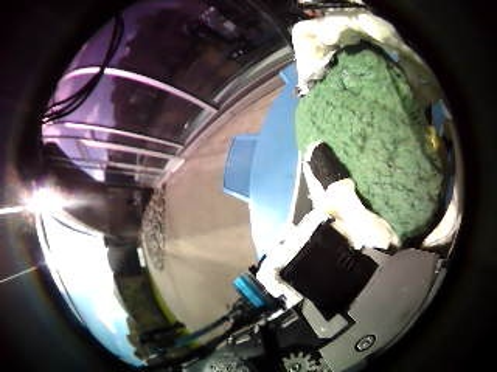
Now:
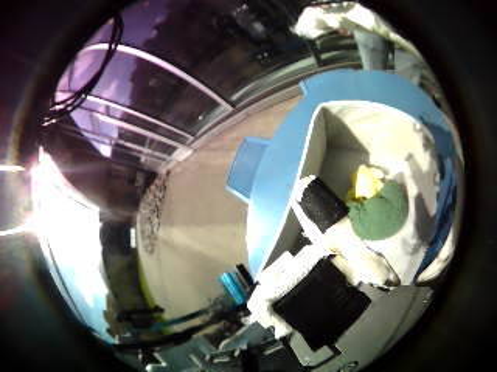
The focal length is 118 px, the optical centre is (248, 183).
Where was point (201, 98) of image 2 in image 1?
[183, 106]
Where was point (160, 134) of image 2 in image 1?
[149, 148]
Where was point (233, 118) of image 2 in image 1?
[219, 120]
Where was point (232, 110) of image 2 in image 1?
[216, 113]
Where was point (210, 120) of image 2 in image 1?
[196, 126]
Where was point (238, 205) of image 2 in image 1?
[239, 206]
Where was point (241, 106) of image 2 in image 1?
[224, 107]
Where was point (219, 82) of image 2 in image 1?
[199, 87]
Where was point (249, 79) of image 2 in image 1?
[228, 79]
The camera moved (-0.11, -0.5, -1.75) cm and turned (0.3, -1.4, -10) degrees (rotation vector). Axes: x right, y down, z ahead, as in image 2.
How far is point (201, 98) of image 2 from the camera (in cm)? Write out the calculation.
Match in image 1: (183, 106)
Lens distortion: too large to triangulate
Estimated depth ≈ 136.8 cm
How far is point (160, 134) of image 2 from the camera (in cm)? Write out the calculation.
Match in image 1: (149, 148)
Lens distortion: too large to triangulate
Estimated depth ≈ 200.3 cm
